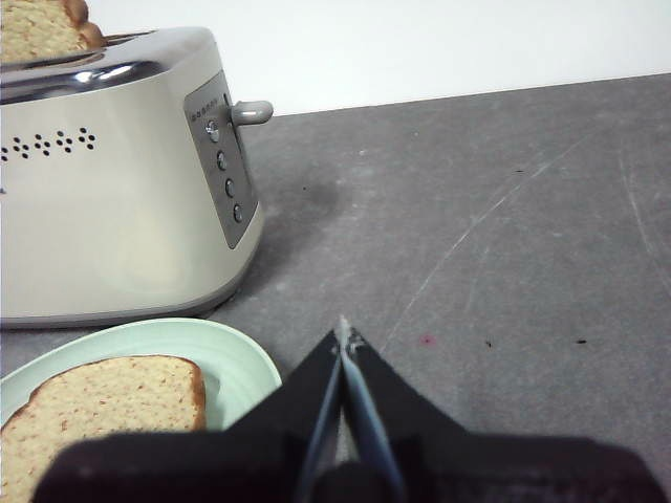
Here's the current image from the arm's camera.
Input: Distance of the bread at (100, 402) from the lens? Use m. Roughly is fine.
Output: 0.27 meters
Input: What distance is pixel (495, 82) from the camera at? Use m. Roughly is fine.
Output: 0.70 meters
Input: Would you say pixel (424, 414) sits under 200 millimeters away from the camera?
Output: yep
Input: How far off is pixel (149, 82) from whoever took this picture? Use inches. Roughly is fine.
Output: 10 inches
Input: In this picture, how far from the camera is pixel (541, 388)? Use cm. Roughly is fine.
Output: 26 centimeters
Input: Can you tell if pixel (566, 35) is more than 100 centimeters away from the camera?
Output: nope
